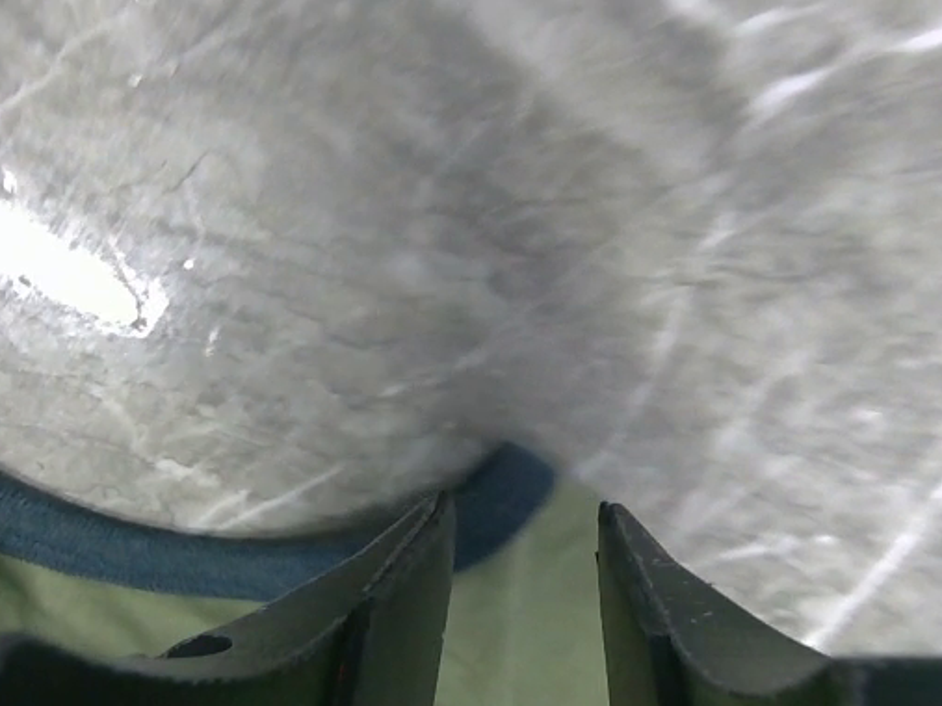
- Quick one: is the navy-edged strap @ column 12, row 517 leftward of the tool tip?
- yes
